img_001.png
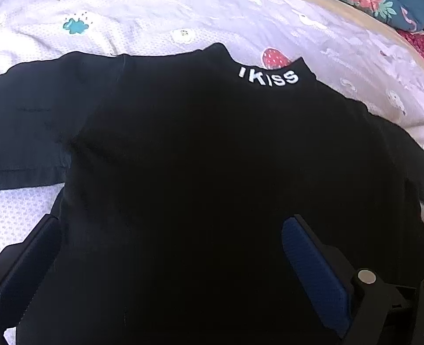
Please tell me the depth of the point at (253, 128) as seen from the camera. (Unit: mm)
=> approximately 280 mm
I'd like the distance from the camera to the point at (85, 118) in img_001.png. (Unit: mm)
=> approximately 221 mm
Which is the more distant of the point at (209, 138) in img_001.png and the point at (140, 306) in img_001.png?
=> the point at (209, 138) in img_001.png
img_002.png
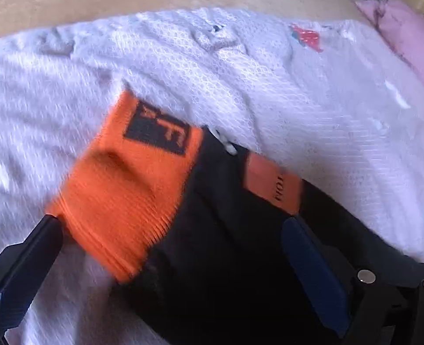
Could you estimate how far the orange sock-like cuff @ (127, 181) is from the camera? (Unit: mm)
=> approximately 119 mm
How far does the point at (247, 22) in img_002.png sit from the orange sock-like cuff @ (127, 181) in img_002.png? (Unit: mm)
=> approximately 213 mm
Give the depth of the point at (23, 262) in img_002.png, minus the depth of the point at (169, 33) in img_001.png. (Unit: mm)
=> -279 mm
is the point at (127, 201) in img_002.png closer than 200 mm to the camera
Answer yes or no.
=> yes
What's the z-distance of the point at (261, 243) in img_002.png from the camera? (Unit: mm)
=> approximately 141 mm
